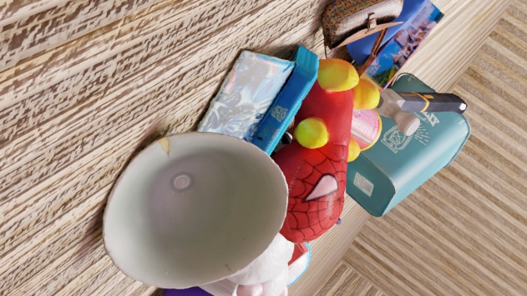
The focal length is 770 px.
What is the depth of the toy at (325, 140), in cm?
90.0
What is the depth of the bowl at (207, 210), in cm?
70.7
